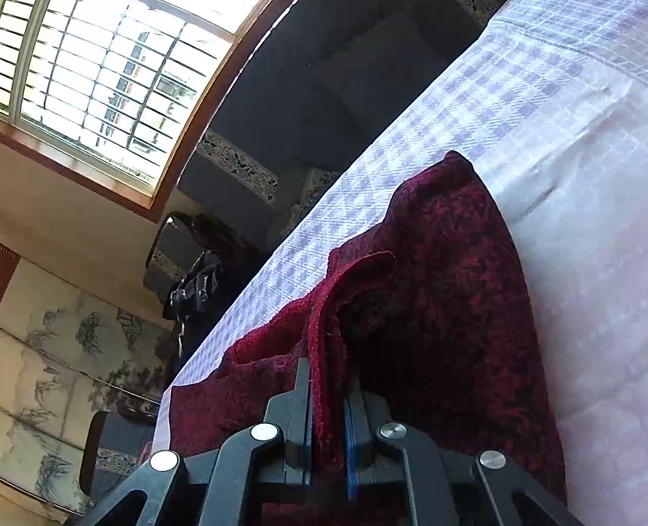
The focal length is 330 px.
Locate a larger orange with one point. can't see any larger orange
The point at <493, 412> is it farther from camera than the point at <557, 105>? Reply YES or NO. NO
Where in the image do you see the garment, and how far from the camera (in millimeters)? <447, 306>, 111 mm
